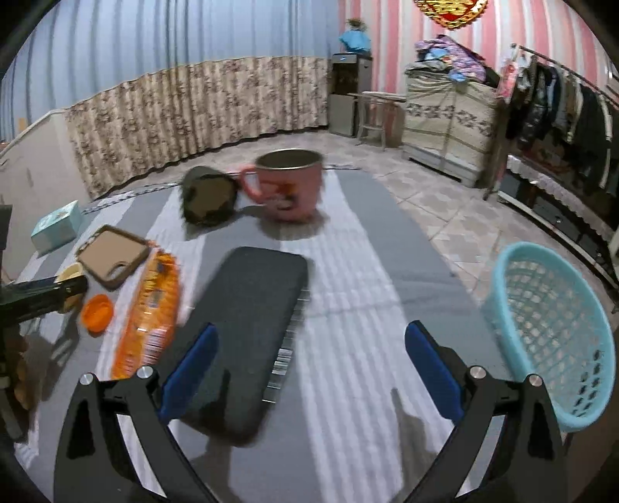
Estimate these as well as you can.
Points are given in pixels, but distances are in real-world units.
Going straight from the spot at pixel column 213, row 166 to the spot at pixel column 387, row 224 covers 1903 mm.
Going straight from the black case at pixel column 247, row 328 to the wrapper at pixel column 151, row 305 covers 89 mm.
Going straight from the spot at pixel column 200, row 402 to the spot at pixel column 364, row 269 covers 172 mm.
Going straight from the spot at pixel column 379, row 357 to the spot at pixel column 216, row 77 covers 2484 mm.
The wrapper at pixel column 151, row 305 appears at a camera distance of 160 mm.
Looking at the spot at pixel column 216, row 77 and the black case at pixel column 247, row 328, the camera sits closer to the black case at pixel column 247, row 328.
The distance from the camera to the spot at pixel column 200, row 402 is 109 mm.
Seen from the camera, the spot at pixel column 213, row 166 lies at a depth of 1791 mm.
